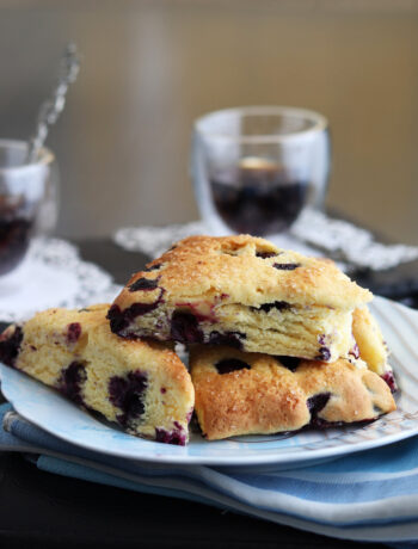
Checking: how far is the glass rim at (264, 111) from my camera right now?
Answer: 0.73 m.
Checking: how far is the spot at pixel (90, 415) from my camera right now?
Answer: 0.46 m.
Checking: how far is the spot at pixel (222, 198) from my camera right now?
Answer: 0.68 m.
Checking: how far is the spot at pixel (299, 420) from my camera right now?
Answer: 0.44 m.
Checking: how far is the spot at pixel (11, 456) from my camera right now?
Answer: 0.46 m.
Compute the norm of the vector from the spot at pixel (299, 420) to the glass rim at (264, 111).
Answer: 0.32 m.
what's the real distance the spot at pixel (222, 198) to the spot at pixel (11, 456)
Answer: 0.26 m.
